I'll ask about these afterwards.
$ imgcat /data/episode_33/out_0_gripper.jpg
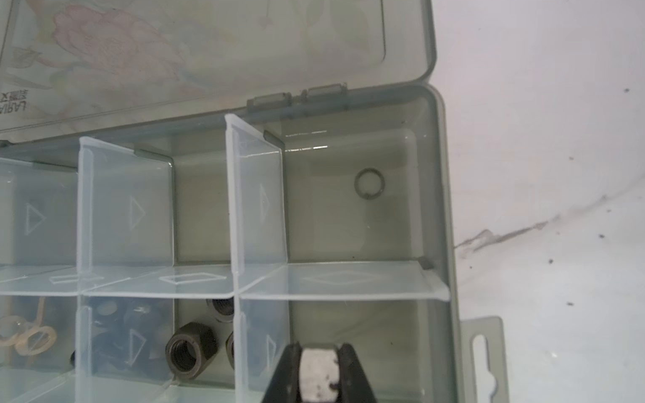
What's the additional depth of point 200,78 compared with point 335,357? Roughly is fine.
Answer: Point 200,78 is farther from the camera than point 335,357 by 8 cm.
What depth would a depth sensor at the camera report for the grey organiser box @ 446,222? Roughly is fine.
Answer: In this image, the depth of the grey organiser box @ 446,222 is roughly 9 cm.
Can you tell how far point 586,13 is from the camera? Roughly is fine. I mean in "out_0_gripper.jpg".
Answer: Along the camera's viewing axis, point 586,13 is 13 cm out.
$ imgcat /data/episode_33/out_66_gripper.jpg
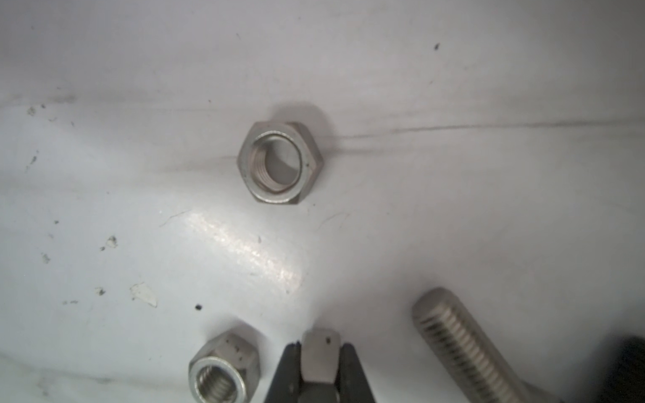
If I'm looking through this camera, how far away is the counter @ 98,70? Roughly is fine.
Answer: The camera sees the counter @ 98,70 at a depth of 10 cm.
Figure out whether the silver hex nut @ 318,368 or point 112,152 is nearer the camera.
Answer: Looking at point 112,152 and the silver hex nut @ 318,368, the camera sits closer to the silver hex nut @ 318,368.
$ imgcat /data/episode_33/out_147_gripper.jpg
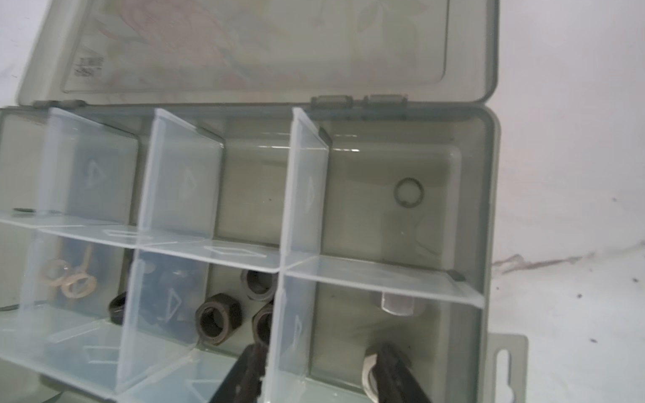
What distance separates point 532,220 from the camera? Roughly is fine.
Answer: The depth at point 532,220 is 14 cm.
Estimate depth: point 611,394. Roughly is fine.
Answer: Point 611,394 lies at roughly 13 cm from the camera.
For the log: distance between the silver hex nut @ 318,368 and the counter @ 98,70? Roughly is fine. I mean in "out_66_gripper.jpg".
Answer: Taking depth into account, the silver hex nut @ 318,368 and the counter @ 98,70 are 13 cm apart.
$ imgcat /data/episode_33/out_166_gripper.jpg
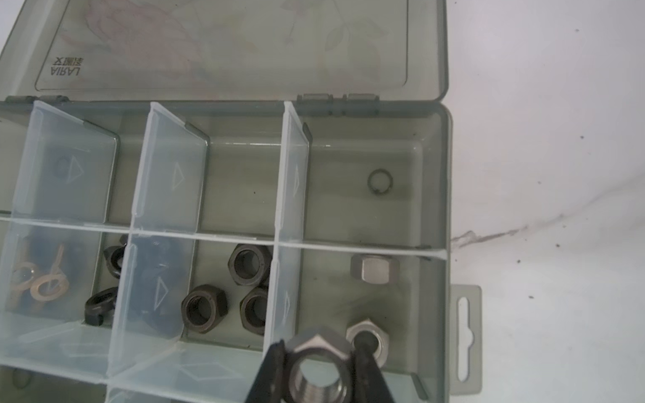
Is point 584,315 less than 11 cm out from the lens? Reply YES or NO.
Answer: NO
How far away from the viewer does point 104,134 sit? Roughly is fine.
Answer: The distance between the lens and point 104,134 is 20 cm.
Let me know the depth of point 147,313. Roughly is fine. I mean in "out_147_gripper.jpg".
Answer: The distance between the lens and point 147,313 is 14 cm.
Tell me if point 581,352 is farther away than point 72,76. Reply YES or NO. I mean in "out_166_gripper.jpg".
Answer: NO
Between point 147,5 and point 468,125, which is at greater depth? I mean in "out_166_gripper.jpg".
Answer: Between point 147,5 and point 468,125, the greater distance from the camera belongs to point 147,5.
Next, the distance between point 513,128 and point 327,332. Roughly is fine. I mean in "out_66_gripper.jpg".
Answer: Going straight from point 513,128 to point 327,332 covers 8 cm.
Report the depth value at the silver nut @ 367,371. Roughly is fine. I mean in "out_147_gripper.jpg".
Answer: The photo places the silver nut @ 367,371 at a depth of 15 cm.
